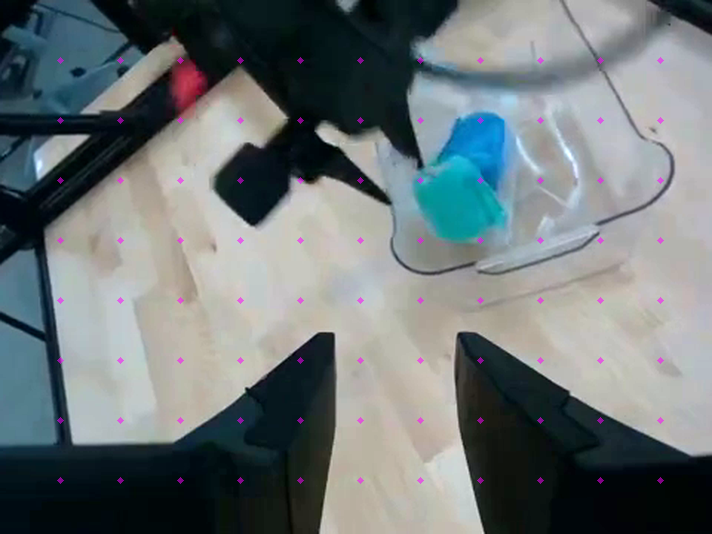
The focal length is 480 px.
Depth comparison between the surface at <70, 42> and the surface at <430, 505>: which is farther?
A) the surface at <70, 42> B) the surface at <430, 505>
A
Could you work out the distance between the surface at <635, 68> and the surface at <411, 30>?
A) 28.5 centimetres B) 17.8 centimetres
A
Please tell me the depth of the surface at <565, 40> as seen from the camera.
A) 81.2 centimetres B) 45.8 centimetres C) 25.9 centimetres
B
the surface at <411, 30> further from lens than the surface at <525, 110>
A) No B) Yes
A
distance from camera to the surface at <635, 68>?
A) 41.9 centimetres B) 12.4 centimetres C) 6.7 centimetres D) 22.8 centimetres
A
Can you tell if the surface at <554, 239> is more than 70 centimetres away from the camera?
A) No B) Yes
A
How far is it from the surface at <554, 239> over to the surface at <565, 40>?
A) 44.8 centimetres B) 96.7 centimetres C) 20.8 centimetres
C
